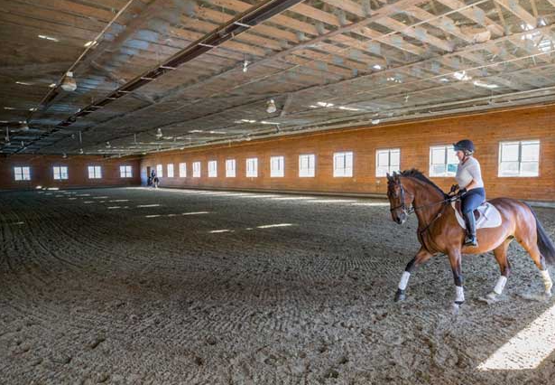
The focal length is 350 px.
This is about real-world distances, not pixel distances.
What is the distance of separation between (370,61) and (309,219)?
5101mm

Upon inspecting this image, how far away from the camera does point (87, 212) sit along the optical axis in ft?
45.4

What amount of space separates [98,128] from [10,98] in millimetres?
7287

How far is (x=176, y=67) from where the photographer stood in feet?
23.7

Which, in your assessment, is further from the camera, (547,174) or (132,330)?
(547,174)

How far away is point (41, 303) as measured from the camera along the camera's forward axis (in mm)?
4220

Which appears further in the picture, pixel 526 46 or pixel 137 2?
pixel 526 46

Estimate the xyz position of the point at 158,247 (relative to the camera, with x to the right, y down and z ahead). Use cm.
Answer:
(-251, 116, 737)

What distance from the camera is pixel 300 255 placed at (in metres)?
6.51

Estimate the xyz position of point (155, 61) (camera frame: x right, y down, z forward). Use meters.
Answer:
(-2.81, -3.03, 8.19)

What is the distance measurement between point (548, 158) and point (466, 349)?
13277 mm

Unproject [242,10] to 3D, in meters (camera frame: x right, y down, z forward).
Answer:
(-0.57, -2.95, 5.75)

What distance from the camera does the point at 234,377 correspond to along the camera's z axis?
2.60m

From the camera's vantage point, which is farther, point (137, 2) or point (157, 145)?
point (157, 145)

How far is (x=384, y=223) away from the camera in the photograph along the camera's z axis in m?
10.2

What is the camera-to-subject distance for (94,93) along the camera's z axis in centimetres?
1105

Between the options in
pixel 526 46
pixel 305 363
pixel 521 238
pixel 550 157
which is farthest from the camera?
pixel 550 157

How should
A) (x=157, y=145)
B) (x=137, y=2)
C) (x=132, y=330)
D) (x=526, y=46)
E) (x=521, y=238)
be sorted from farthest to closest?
(x=157, y=145), (x=526, y=46), (x=137, y=2), (x=521, y=238), (x=132, y=330)

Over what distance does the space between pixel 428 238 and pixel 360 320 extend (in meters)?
1.26

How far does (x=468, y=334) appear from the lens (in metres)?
3.20

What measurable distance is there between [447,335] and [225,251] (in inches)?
179

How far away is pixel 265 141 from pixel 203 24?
19491mm

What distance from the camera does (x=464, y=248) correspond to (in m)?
3.95
